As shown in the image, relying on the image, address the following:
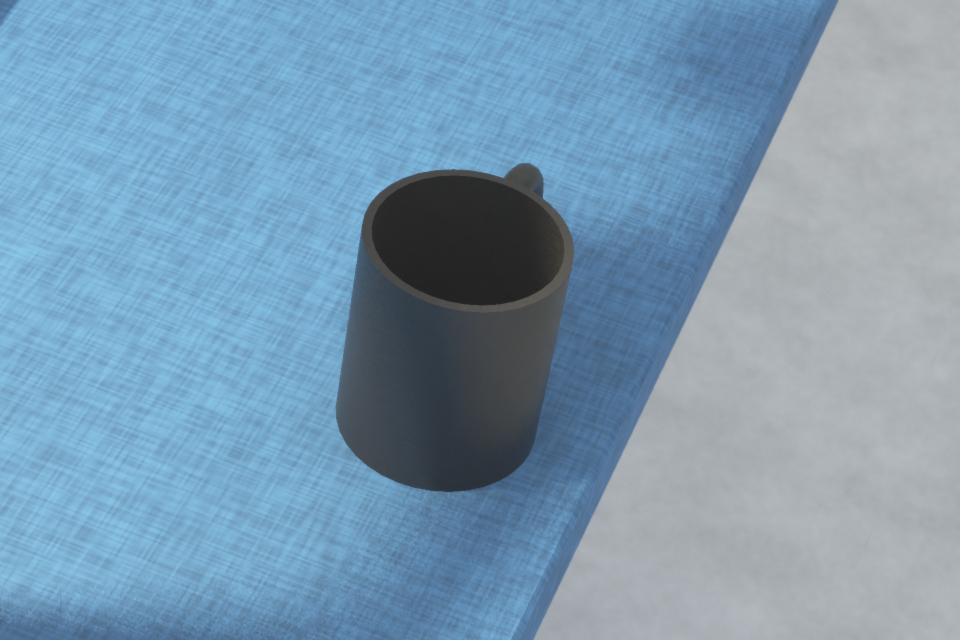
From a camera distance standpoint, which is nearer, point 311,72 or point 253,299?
point 253,299

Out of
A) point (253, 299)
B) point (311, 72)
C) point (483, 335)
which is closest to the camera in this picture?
point (483, 335)

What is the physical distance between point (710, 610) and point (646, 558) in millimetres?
53

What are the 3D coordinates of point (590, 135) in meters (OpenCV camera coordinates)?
(0.040, -0.067, 1.034)

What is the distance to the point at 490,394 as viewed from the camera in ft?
2.843

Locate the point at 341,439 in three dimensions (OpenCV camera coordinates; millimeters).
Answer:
(-44, 38, 903)

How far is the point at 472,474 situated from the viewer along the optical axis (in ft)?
2.920

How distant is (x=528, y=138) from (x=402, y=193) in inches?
6.12

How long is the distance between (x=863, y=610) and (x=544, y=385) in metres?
0.876

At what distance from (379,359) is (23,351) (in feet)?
0.409

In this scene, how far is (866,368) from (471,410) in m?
1.049

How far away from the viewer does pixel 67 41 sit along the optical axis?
1.032 m

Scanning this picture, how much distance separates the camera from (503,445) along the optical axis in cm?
88.8

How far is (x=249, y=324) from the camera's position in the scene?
936mm

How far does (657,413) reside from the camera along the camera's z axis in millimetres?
1827

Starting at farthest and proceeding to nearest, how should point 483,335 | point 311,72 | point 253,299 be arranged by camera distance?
point 311,72
point 253,299
point 483,335

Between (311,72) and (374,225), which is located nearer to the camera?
(374,225)

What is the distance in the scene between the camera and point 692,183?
1.021 metres

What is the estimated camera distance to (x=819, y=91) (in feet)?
6.893

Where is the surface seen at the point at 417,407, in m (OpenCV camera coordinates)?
(-0.019, 0.027, 0.870)

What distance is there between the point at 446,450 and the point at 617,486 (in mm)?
901

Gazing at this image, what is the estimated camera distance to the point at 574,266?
0.980 meters
